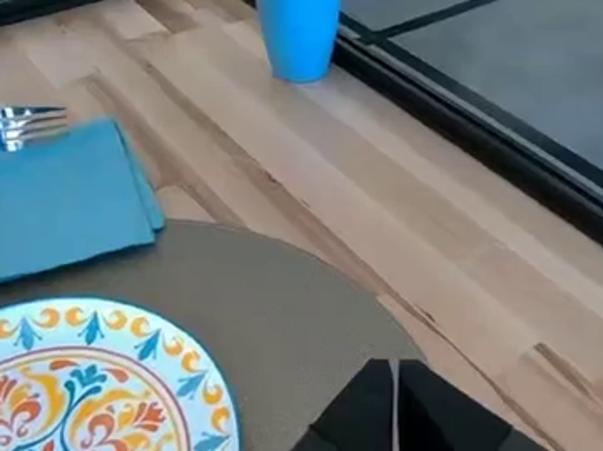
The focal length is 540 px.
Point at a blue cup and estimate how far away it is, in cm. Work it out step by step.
Location: (298, 30)
Endpoints: (264, 40), (334, 40)
Size in the image = 334 - 264 = 70 px
True size ≈ 6.2 cm
Depth = focal length · true size / size in the image = 540 · 6.2 / 70 = 47.8 cm
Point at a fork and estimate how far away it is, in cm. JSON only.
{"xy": [0, 129], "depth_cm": 40.5}
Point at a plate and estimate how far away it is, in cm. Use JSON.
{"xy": [64, 400], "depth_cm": 28.1}
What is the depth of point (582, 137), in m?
1.89
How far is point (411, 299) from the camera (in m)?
0.34
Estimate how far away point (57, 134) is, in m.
0.43
